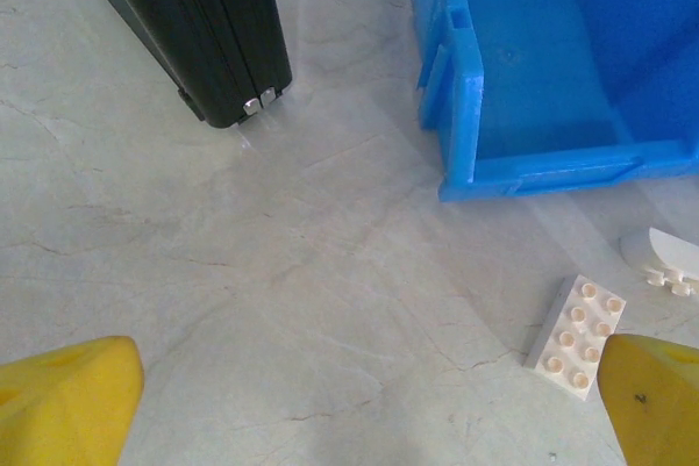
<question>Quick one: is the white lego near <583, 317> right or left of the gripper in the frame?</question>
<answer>Right</answer>
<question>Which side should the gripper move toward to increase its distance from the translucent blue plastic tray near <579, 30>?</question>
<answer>Left</answer>
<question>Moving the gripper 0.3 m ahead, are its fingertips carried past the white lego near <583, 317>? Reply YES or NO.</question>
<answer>YES</answer>
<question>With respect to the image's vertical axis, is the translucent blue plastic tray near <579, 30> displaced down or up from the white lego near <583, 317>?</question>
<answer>Up</answer>
